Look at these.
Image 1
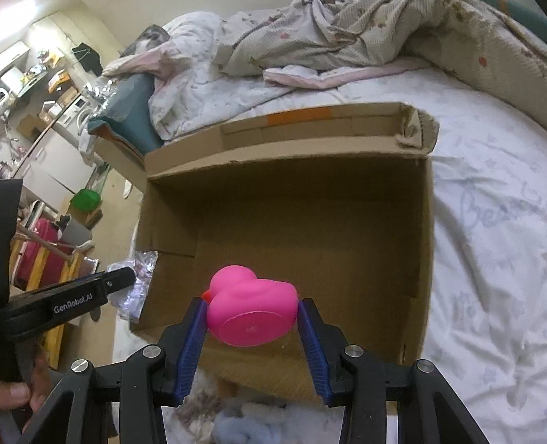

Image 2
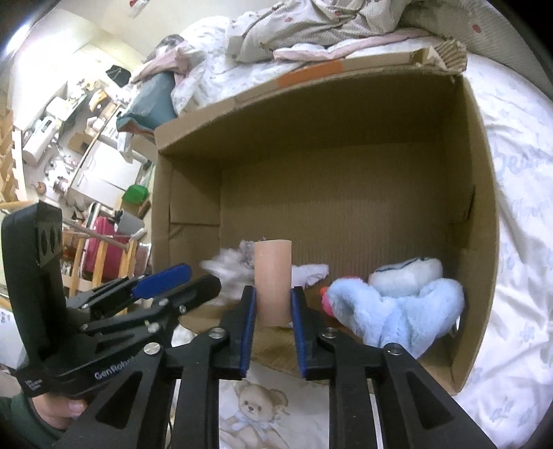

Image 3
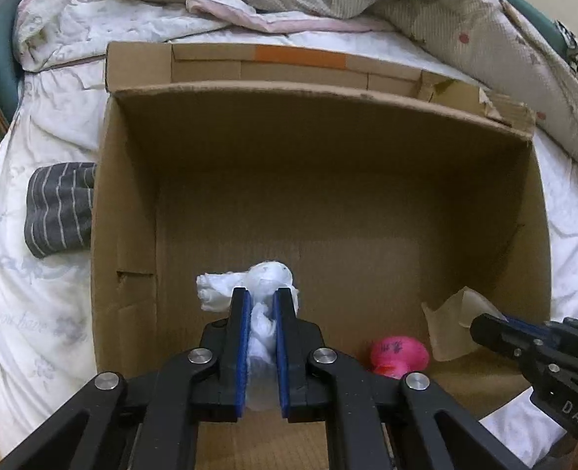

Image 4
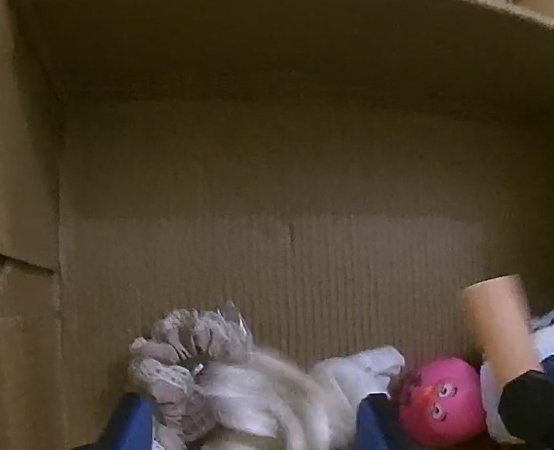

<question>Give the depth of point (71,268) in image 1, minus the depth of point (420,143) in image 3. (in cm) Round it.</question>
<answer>95 centimeters</answer>
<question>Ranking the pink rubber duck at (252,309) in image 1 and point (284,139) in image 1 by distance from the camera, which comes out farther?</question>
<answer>Point (284,139) in image 1</answer>
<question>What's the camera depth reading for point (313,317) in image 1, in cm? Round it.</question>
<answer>Around 10 centimeters</answer>
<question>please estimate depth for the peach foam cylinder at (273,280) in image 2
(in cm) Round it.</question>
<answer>Around 12 centimeters</answer>
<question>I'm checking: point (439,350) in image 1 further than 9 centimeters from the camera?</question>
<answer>Yes</answer>
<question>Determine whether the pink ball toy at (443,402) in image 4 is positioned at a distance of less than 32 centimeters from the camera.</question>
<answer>Yes</answer>
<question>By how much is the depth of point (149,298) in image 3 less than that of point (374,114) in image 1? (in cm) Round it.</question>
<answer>11 centimeters</answer>
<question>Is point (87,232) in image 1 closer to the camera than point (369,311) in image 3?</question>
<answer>No</answer>
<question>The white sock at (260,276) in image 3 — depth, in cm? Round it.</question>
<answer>Around 13 centimeters</answer>
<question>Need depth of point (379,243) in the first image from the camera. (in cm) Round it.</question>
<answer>Around 24 centimeters</answer>
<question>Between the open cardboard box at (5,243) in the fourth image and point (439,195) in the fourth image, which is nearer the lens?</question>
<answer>The open cardboard box at (5,243) in the fourth image</answer>
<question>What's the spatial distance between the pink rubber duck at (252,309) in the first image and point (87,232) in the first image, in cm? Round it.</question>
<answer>Around 199 centimeters</answer>
